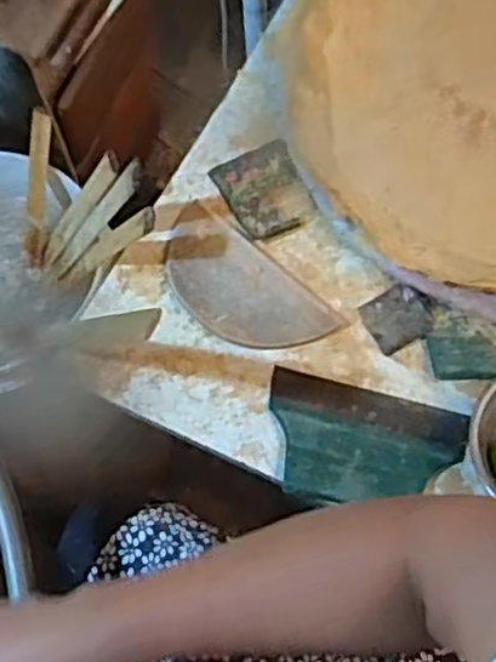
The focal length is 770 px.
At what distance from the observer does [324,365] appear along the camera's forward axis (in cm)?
77.6

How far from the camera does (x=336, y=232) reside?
831 mm

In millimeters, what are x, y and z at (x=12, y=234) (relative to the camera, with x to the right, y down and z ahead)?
(-278, -112, 936)

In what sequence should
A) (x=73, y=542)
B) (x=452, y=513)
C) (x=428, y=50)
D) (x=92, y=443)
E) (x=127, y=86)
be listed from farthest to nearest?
1. (x=127, y=86)
2. (x=92, y=443)
3. (x=428, y=50)
4. (x=73, y=542)
5. (x=452, y=513)

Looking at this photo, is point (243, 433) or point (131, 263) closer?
point (243, 433)

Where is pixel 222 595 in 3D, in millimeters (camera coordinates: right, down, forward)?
(-13, 140, 399)

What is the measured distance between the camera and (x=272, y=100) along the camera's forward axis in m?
0.916

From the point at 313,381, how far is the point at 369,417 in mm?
67

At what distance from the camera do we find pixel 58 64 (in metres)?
1.267

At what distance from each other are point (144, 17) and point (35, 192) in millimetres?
711

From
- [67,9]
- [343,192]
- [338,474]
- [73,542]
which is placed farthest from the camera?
[67,9]

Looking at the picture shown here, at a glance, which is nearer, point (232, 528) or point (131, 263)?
point (131, 263)

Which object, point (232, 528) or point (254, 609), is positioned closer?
point (254, 609)

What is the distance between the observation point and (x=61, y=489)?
1081 mm

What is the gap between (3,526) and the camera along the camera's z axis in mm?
557

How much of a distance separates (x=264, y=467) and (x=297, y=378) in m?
0.097

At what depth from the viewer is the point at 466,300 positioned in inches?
30.72

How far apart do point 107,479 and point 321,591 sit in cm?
77.1

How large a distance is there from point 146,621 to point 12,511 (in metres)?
0.200

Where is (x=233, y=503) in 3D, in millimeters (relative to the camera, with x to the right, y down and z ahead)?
(-22, 268, 1183)

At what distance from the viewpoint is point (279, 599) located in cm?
39.3

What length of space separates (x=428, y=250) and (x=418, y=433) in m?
0.188

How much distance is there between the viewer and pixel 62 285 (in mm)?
877
